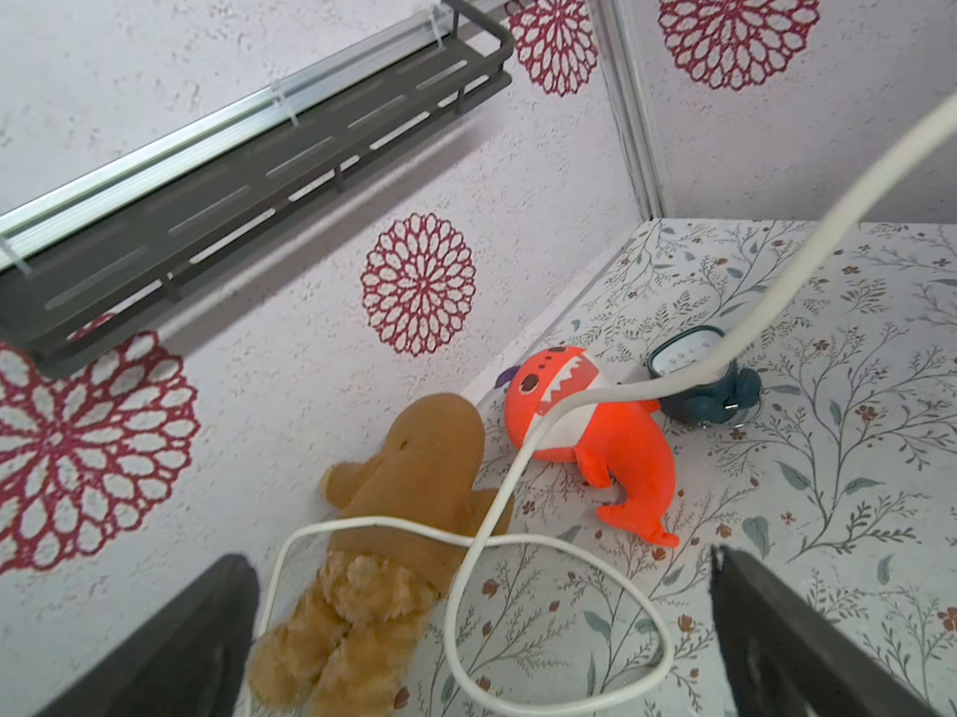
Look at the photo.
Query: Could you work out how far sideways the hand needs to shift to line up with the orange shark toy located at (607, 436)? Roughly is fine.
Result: right: 10cm
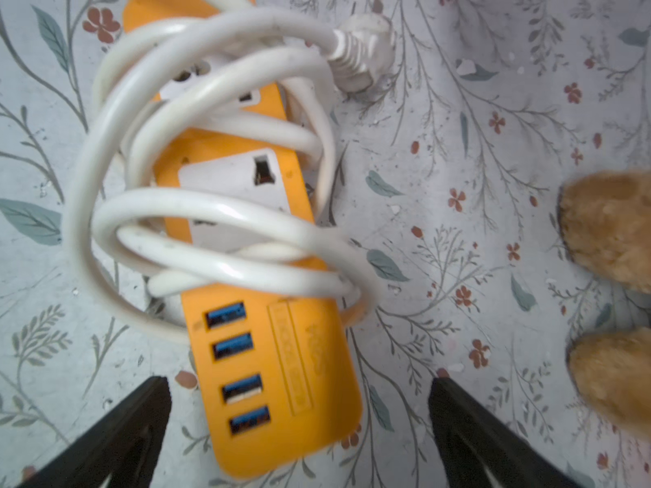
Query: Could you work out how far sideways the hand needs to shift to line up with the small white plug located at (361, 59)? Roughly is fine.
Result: right: 3cm
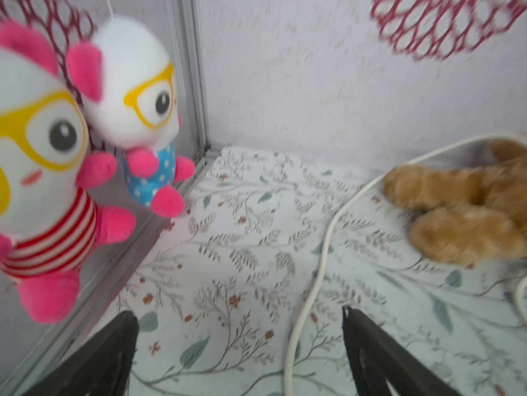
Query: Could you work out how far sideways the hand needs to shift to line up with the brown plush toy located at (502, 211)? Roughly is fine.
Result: right: 30cm
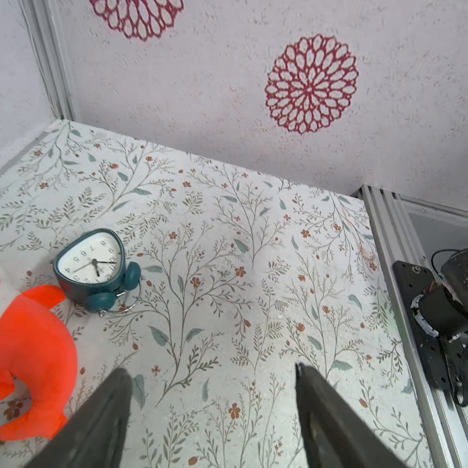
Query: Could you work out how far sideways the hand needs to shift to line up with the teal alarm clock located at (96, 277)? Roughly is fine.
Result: left: 15cm
